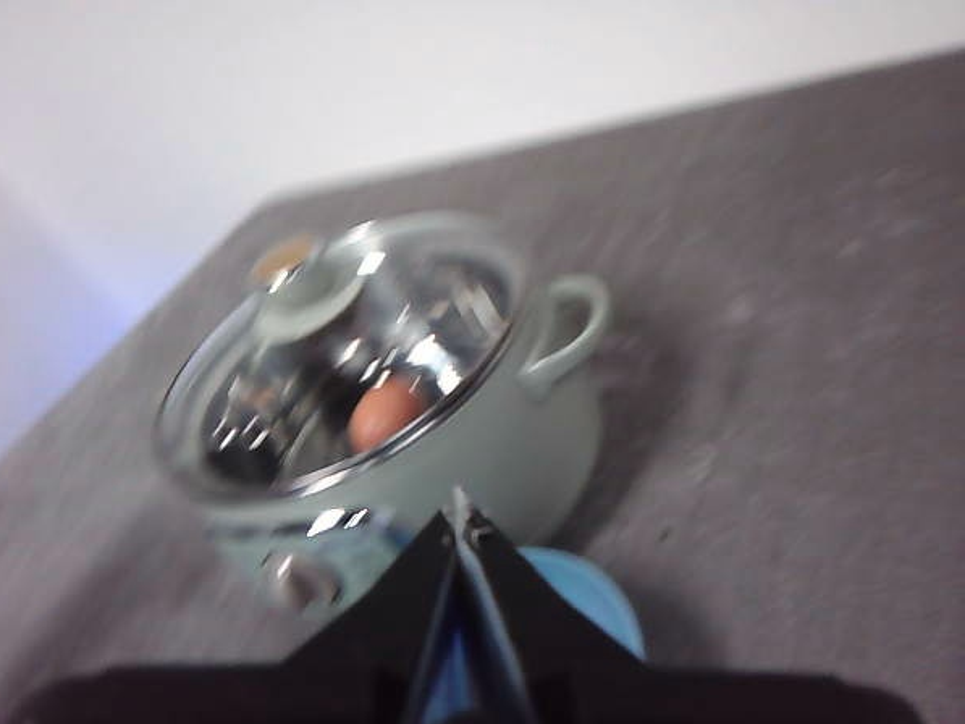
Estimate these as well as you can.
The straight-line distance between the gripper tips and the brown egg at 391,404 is 30.9 cm.
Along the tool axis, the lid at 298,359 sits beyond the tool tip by 34.5 cm.
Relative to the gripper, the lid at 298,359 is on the left.
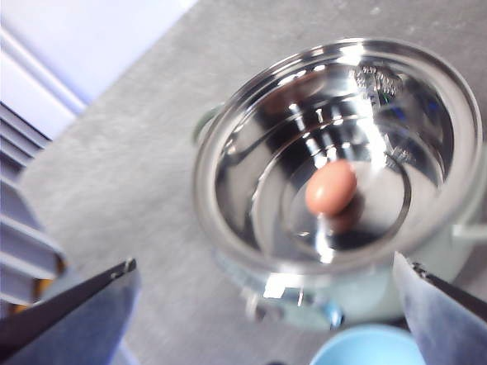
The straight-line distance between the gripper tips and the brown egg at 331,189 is 21.2 cm.
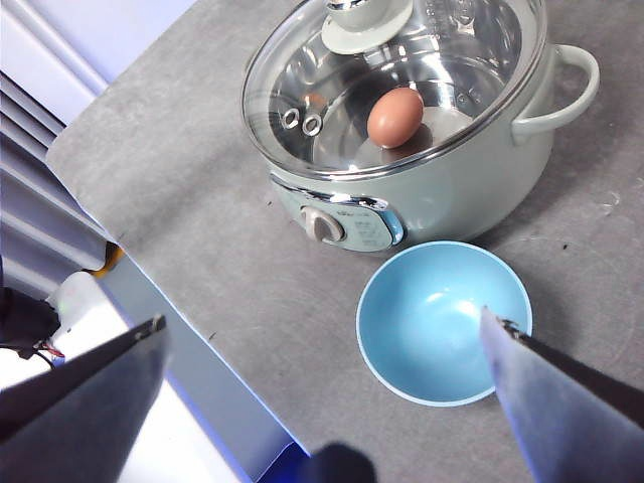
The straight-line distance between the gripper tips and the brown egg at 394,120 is 28.8 cm.
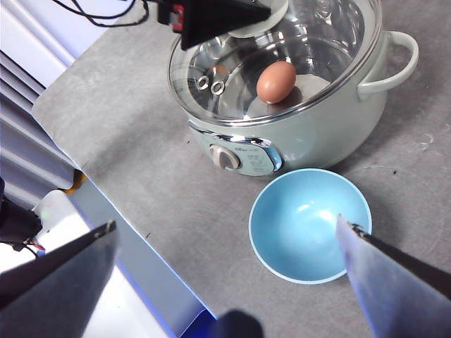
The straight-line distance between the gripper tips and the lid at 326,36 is 34.6 cm.
